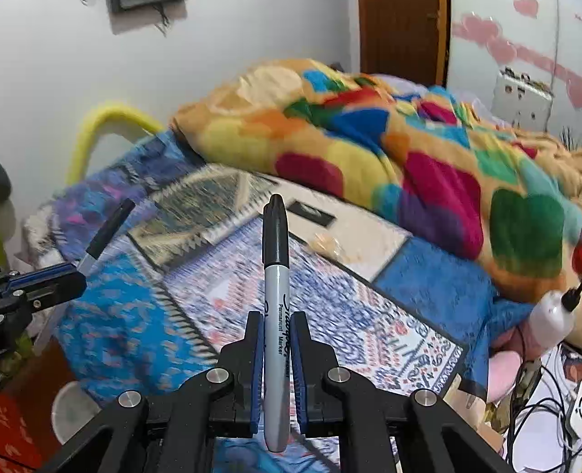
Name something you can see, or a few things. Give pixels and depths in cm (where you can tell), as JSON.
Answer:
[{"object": "white squeeze bottle", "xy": [553, 315]}, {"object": "black cap", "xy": [276, 235], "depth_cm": 14.2}]

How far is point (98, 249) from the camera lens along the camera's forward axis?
15.2cm

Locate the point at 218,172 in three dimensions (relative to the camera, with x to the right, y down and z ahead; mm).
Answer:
(-139, -124, 519)

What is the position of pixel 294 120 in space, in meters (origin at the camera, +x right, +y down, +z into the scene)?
(0.010, -0.243, 0.557)

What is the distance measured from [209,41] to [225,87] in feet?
2.788

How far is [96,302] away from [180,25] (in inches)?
55.28

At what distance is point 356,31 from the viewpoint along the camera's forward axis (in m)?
2.168

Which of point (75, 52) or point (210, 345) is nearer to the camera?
point (210, 345)

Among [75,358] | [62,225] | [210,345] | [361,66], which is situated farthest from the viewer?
[361,66]

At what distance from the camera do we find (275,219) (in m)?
0.148

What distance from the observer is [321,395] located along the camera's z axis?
6.8cm

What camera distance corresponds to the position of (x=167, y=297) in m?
0.307

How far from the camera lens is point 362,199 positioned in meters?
0.448

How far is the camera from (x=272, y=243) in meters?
0.140

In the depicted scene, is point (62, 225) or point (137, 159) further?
point (137, 159)

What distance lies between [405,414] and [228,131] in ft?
1.990

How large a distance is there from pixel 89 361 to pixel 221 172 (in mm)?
401

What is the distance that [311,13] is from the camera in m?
1.704
